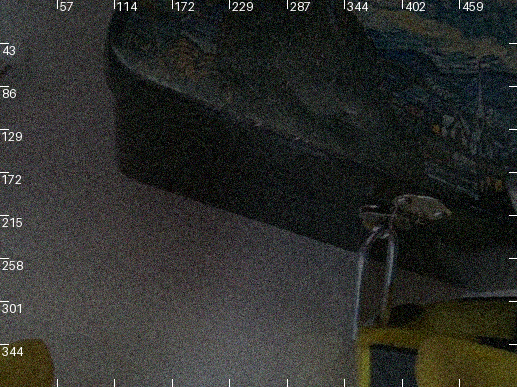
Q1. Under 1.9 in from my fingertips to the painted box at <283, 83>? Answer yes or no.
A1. no

